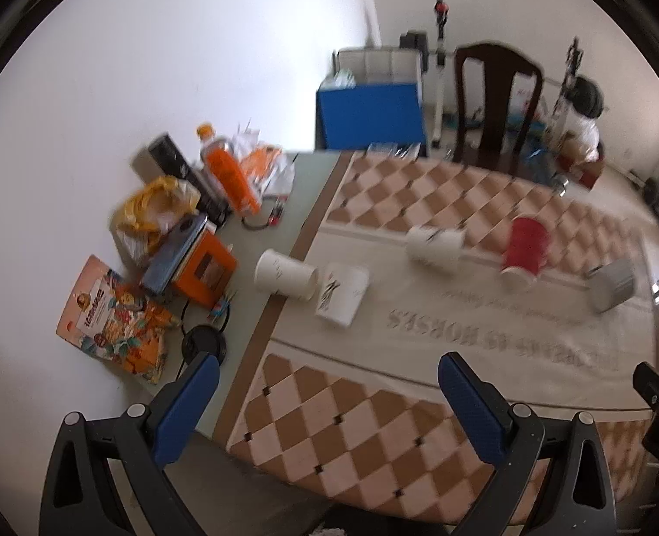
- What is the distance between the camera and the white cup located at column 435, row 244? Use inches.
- About 15.3 inches.
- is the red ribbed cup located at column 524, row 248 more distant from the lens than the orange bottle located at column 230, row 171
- Nope.
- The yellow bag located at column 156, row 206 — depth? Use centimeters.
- About 41.7 centimeters.
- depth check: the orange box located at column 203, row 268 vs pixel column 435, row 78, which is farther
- Pixel column 435, row 78.
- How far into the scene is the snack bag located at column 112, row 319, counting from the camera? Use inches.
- About 14.3 inches.
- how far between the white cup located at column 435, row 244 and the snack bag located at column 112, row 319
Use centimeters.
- About 57.6 centimeters.
